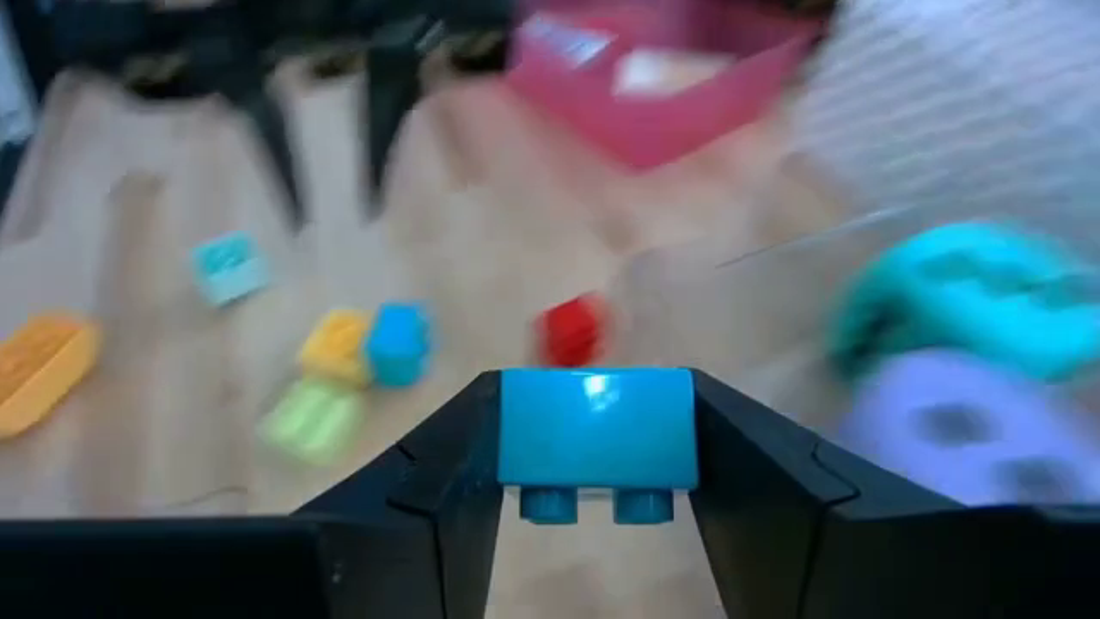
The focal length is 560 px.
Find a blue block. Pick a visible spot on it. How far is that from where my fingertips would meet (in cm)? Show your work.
Where the fingertips would meet: pixel (601, 404), depth: about 10.9 cm
Blue block: pixel (396, 349), depth: about 27.2 cm
Ahead = object depth - fingertip depth = 27.2 - 10.9 = 16.3 cm
Right of the fingertips: about -8.3 cm
Down from the fingertips: about 0.1 cm
Distance = sqrt(ahead^2 + right^2 + down^2) = sqrt(16.3^2 + (-8.3)^2 + 0.1^2) = 18.3 cm
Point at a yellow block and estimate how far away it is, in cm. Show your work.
Pixel: (330, 358)
Opposite edges: (303, 346), (360, 348)
Size in pixels = sqrt((360 - 303)^2 + (348 - 346)^2) = 57 px
Actual size: about 2.8 cm
Distance from the camera = focal length * actual size / size in pixels = 560 * 2.8 / 57 = 27.5 cm
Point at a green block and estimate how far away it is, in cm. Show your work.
Pixel: (311, 423)
Opposite edges: (295, 454), (331, 383)
Size in pixels = sqrt((331 - 295)^2 + (454 - 383)^2) = 80 px
Actual size: about 3.5 cm
Distance from the camera = focal length * actual size / size in pixels = 560 * 3.5 / 80 = 24.5 cm
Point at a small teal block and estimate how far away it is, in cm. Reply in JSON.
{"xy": [231, 269], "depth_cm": 31.4}
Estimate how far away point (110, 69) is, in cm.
23.6
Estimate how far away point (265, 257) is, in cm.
35.2
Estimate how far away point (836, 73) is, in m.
0.388
